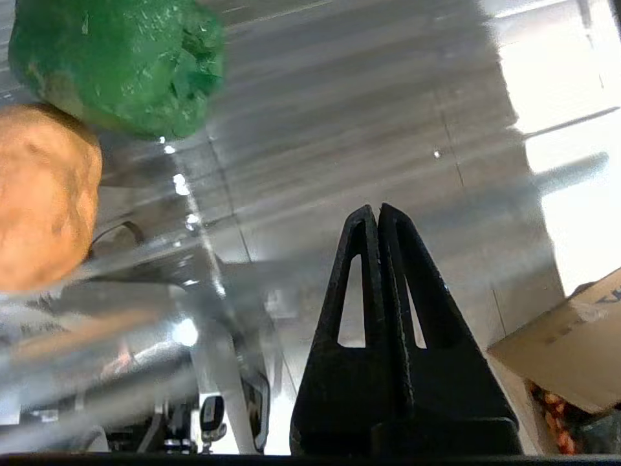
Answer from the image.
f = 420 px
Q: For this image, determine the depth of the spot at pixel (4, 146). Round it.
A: It's roughly 19 cm from the lens.
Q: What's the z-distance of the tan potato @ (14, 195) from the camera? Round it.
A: That's 19 cm.
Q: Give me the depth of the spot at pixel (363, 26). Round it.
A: It's 37 cm away.
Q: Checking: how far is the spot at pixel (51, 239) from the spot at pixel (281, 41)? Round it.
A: Roughly 24 cm in a straight line.
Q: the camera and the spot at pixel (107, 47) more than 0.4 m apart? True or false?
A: False.
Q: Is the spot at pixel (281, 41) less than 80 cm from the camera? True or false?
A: True.
